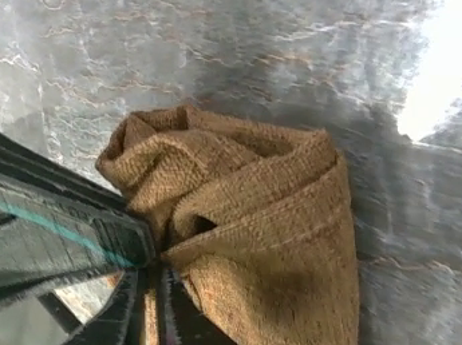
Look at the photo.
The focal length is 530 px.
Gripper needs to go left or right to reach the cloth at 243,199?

Should be right.

